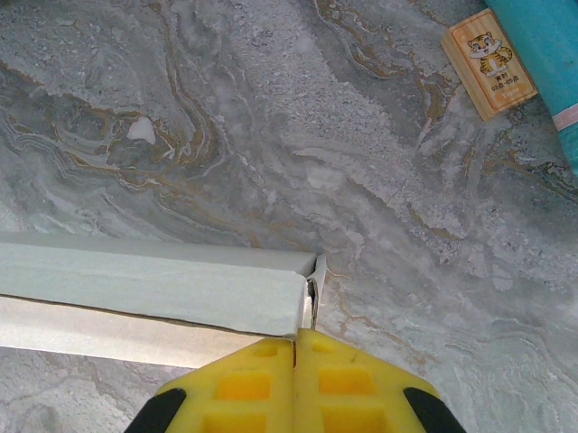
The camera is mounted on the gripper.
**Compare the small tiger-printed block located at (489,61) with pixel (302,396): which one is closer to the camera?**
Pixel (302,396).

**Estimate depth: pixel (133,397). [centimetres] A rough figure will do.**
24 cm.

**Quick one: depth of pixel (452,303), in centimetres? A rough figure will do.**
22 cm.

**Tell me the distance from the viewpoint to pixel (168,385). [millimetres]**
67 mm.

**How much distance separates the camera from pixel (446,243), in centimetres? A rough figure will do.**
22 cm.

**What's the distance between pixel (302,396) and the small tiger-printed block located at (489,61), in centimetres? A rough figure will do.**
23 cm.

